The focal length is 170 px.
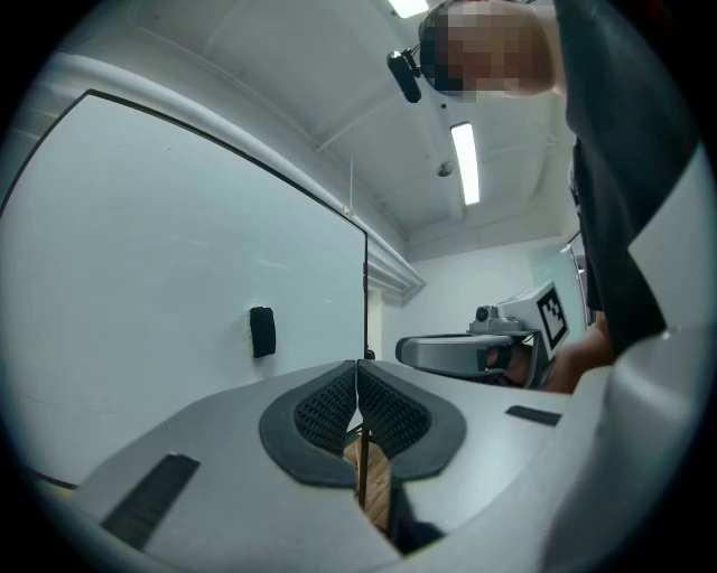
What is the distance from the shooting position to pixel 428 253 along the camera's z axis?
3.468 metres

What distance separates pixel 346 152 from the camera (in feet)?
6.398

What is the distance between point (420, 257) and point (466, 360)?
3.709 metres

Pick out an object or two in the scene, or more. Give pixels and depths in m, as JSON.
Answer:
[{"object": "eraser", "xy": [261, 332], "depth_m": 0.357}]

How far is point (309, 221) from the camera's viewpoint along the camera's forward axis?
569mm

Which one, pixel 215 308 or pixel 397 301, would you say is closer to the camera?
pixel 215 308

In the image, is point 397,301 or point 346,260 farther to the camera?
point 397,301

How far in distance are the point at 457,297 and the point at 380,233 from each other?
74.15 inches

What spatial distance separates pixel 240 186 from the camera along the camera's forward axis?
373mm

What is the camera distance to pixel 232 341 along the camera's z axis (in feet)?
1.052

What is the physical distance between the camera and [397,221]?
3.493 metres

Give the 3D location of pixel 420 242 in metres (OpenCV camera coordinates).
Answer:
(1.403, -0.939, 3.619)

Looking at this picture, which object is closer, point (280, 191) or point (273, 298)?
point (273, 298)

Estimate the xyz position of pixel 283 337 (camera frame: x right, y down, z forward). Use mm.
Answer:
(-204, 147, 430)

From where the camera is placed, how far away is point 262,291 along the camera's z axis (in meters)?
0.404

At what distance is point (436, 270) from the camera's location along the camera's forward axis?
3291 mm

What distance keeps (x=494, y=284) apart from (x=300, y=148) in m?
3.637

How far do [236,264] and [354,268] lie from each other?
47.4cm
